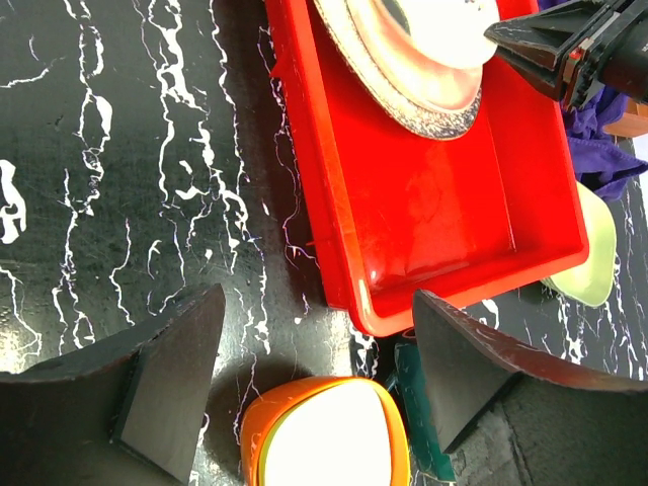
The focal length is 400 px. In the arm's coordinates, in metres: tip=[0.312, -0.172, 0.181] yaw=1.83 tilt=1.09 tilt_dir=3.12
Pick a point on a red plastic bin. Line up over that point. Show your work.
Red plastic bin: at (471, 218)
Going straight down, the gripper lands at: (214, 302)
Error right in the image ≈ 0.270 m
Error up in the image ≈ 0.097 m
Image right, in the arm's axes = (cos(yaw), sin(yaw)) = (cos(1.83), sin(1.83)) = (-0.256, 0.967)
Image up, in the arm's axes = (-sin(yaw), cos(yaw)) = (-0.967, -0.256)
Move = error right × image right + error up × image up = 0.270 × (-0.256, 0.967) + 0.097 × (-0.967, -0.256) = (-0.163, 0.236) m
New position = tip + move = (0.312, -0.172) + (-0.163, 0.236) = (0.149, 0.064) m
Distance to move = √((-0.163)² + 0.236²) = 0.287 m
Lined up before the move (within 0.02 m)? 0.287 ≥ 0.02, so no
